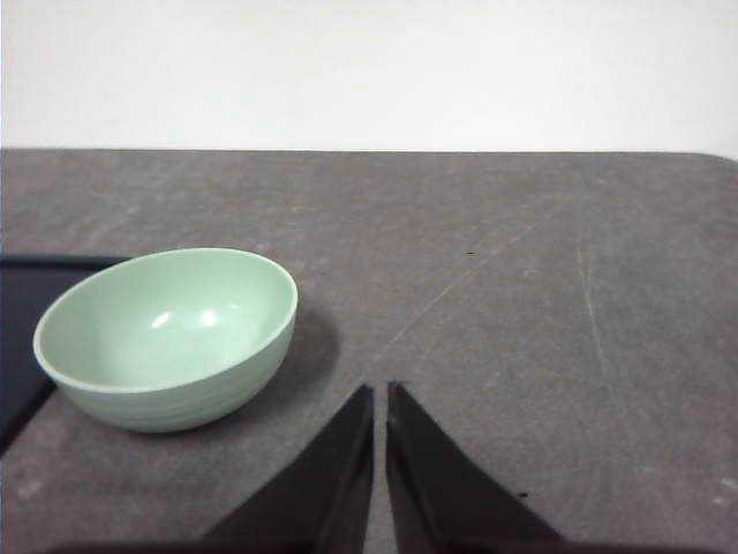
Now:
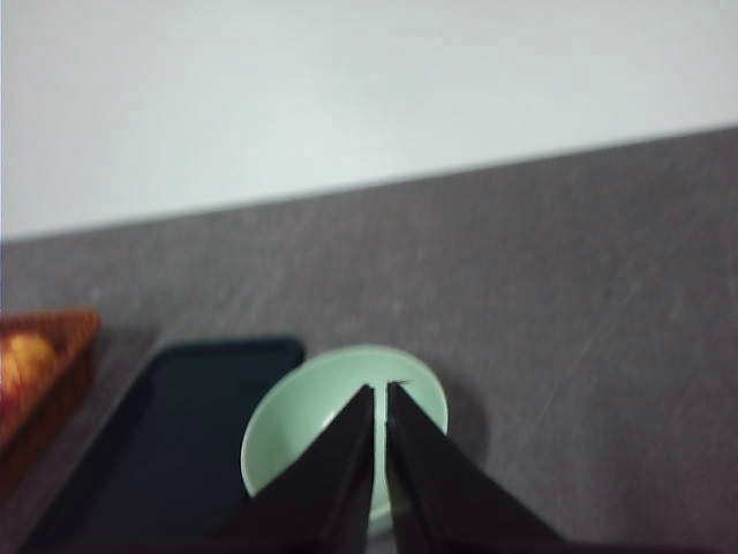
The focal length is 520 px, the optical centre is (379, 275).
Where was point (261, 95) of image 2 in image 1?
[147, 30]
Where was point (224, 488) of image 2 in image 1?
[9, 388]
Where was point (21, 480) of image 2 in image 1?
out of view
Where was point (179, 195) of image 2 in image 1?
[31, 128]
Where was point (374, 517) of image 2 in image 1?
[191, 398]
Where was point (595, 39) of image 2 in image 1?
[484, 46]
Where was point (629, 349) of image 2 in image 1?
[485, 294]
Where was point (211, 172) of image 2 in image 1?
[75, 107]
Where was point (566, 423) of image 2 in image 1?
[418, 347]
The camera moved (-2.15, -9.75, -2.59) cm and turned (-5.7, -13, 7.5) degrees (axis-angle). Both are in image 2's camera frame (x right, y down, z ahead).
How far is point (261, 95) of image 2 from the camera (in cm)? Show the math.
In image 1: (147, 30)
Lens distortion: small
Without the rotation = (147, 30) rotated by (5.7, 13, -7.5) degrees = (238, 11)
Parallax in y = 11 − 95 = -84 px
Pixels from centre = 11 − 275 = -264 px
Depth = (focal length × move down − pixels from centre × move ahead) ÷ parallax = (520 × (-9.75) − (-264) × (-2.59)) ÷ (-84) = (-5070 − 683.76) ÷ (-84) = -5753.76 ÷ (-84) = 68.5 cm
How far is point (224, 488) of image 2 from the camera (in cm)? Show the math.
In image 1: (9, 388)
Lens distortion: small
Without the rotation = (9, 388) rotated by (5.7, 13, -7.5) degrees = (181, 359)
Parallax in y = 359 − 488 = -129 px
Pixels from centre = 359 − 275 = 84 px
Depth = (focal length × move down − pixels from centre × move ahead) ÷ parallax = (520 × (-9.75) − 84 × (-2.59)) ÷ (-129) = (-5070 − (-217.56)) ÷ (-129) = -4852.44 ÷ (-129) = 37.6 cm
